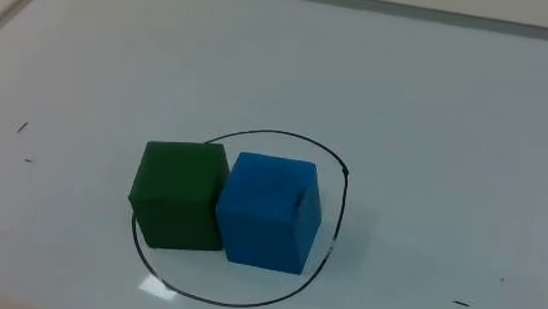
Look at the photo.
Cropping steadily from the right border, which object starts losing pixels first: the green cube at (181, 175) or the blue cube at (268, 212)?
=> the blue cube
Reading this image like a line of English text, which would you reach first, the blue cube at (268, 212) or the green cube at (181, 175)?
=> the green cube
